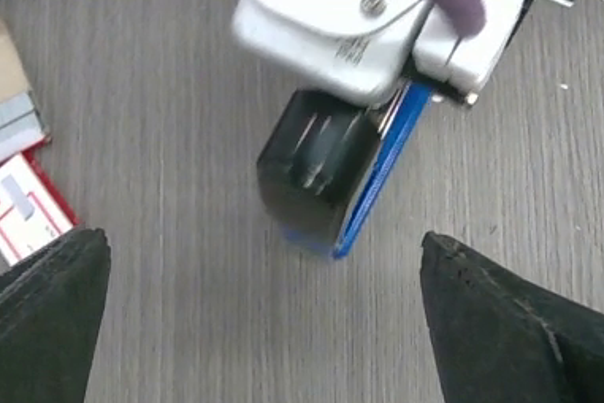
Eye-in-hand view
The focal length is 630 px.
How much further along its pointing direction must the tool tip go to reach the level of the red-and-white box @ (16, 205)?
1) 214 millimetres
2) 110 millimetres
2)
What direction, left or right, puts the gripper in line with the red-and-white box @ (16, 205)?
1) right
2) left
2)
